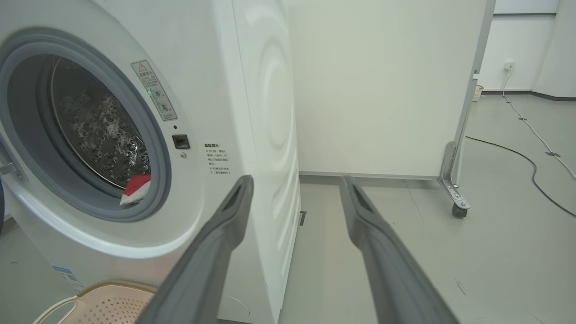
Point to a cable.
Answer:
(529, 160)

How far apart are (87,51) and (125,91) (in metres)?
0.07

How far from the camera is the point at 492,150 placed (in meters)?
1.26

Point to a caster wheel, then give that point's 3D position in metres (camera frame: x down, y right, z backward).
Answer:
(458,209), at (0.107, 0.611, -0.769)

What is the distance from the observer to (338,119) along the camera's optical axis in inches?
34.05

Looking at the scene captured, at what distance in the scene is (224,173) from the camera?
0.30m

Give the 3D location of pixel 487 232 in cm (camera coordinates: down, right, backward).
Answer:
(18.1, 67.0, -71.3)

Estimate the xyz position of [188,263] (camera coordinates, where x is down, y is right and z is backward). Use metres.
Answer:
(0.025, -0.029, -0.066)

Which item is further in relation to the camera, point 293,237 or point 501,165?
point 501,165

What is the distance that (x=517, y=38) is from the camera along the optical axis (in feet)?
7.32

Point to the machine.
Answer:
(295, 180)

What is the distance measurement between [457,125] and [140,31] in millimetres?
961

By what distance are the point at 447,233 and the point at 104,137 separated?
1004 mm

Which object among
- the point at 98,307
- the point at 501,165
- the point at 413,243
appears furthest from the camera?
the point at 501,165

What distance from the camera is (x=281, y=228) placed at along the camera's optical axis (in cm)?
52.3

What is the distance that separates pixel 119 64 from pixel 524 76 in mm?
3760

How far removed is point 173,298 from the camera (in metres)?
0.06

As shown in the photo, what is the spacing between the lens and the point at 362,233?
0.08 meters

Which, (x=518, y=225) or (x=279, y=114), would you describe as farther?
(x=518, y=225)

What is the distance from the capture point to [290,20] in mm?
739
